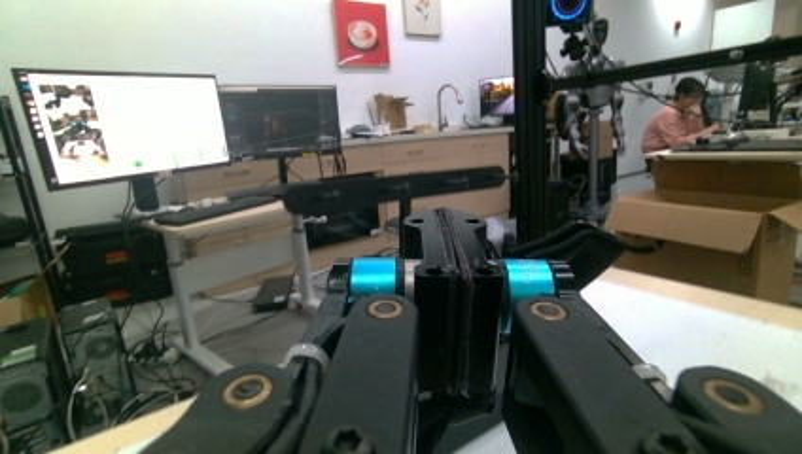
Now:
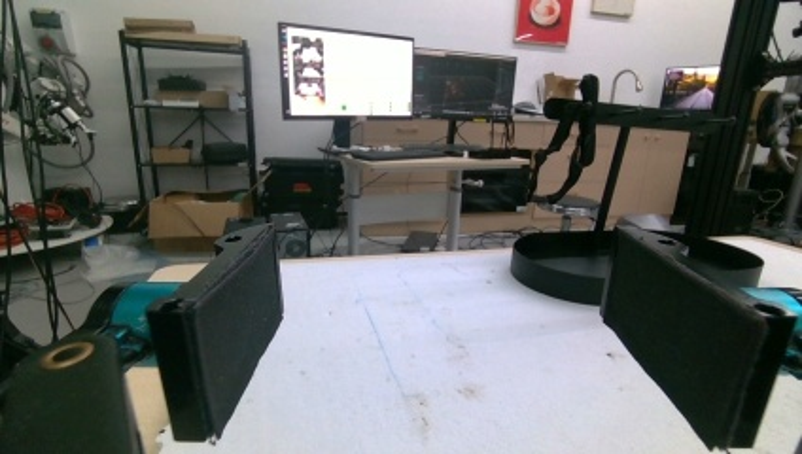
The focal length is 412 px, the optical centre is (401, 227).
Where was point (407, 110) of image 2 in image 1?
[223, 155]
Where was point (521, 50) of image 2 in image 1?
[346, 74]
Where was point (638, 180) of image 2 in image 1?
hidden
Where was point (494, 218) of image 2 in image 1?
[351, 246]
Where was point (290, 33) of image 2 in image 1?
[34, 81]
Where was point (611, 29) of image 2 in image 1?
[426, 48]
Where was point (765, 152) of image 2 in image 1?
[566, 144]
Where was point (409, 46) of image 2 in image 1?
[211, 84]
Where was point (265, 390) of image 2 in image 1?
out of view
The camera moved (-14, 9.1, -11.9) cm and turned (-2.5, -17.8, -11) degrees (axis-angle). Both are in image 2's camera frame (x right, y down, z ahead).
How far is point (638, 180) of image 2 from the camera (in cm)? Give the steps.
In image 1: hidden, so can't triangulate
Estimated depth: about 323.4 cm
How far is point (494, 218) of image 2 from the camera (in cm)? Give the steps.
In image 1: (351, 246)
Lens distortion: small
With the camera's turn undone = (351, 246) rotated by (2.5, 17.8, 11) degrees = (478, 231)
Disparity in x = 478 - 494 = -16 px
Pixels from centre = 478 - 401 = 77 px
Depth = (focal length * move right - pixels from centre * move ahead) / disparity = (412 * (-14) - 77 * (-11.9)) / (-16) = (-5768 - (-916.3)) / (-16) = -4851.7 / (-16) = 303.2 cm
